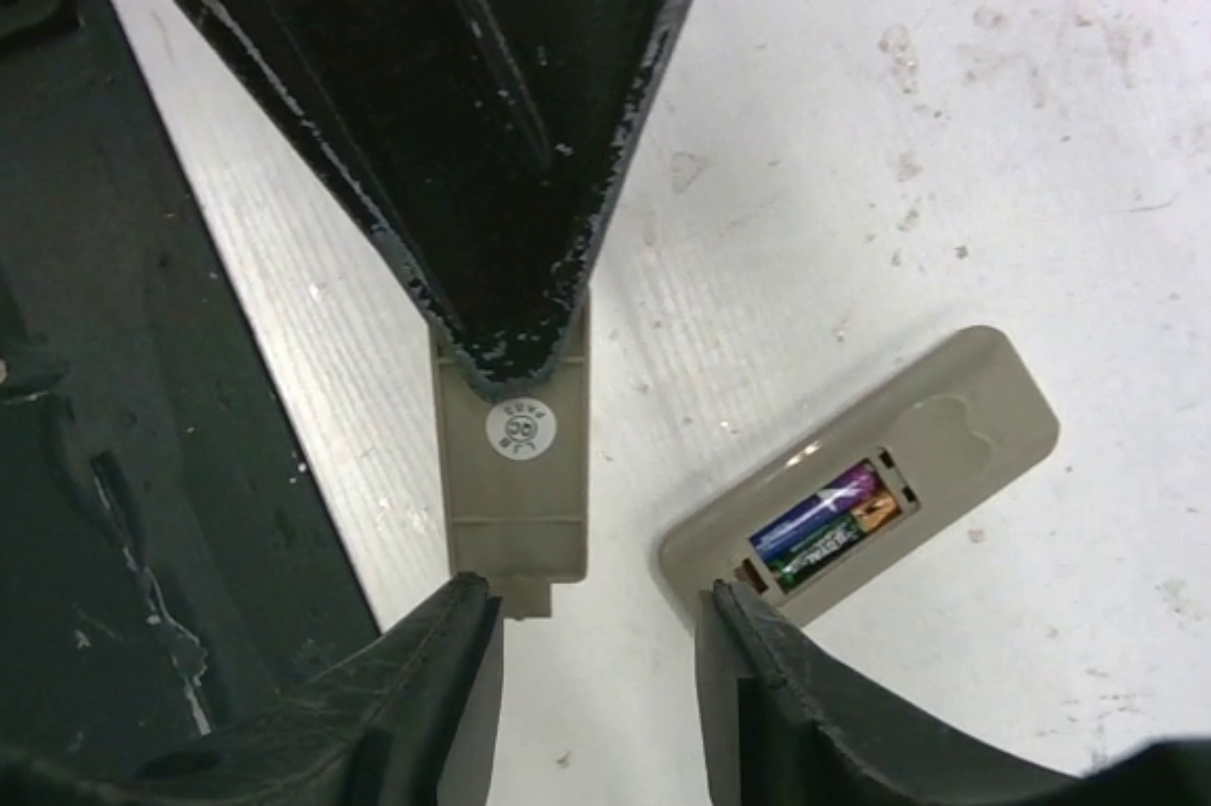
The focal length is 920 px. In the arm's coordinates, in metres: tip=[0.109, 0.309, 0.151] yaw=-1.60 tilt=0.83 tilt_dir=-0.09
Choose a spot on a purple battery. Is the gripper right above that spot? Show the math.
Purple battery: pixel (846, 492)
Going straight down, the gripper lands at: (595, 585)
Gap right in the image ≈ 0.083 m
Gap up in the image ≈ 0.008 m
Image right, in the arm's axes = (cos(yaw), sin(yaw)) = (cos(-1.60), sin(-1.60)) = (-0.029, -1.000)
Image up, in the arm's axes = (-sin(yaw), cos(yaw)) = (1.000, -0.029)
Move = gap right × image right + gap up × image up = 0.083 × (-0.029, -1.000) + 0.008 × (1.000, -0.029) = (0.006, -0.083) m
New position = tip + move = (0.109, 0.309) + (0.006, -0.083) = (0.115, 0.226) m
Length of the move = √(0.006² + (-0.083)²) = 0.083 m
Lined up (within 0.02 m)? 0.083 ≥ 0.02, so no
